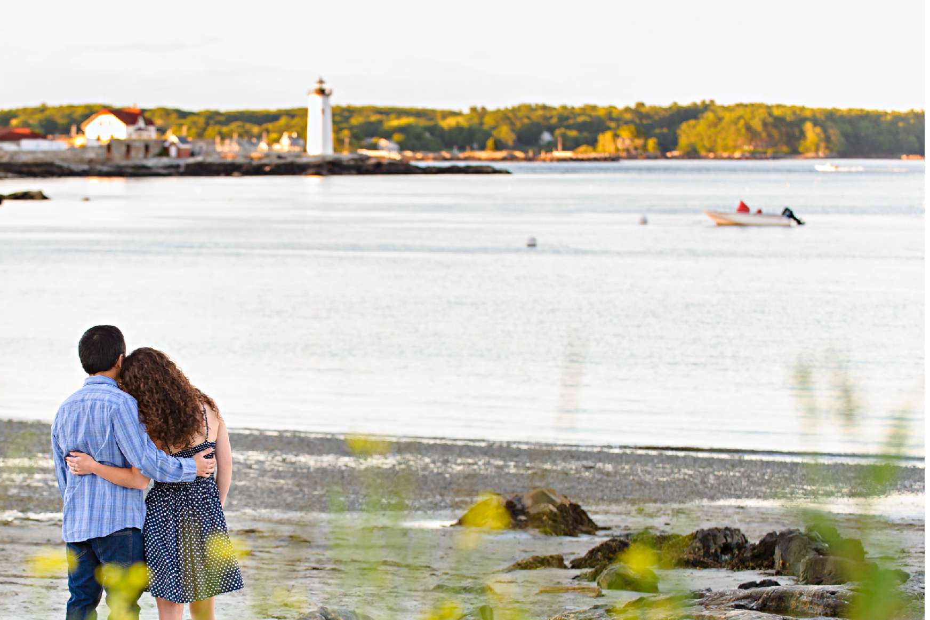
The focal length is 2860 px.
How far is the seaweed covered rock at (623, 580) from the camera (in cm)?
1670.3
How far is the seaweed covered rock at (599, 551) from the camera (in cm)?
1835.9
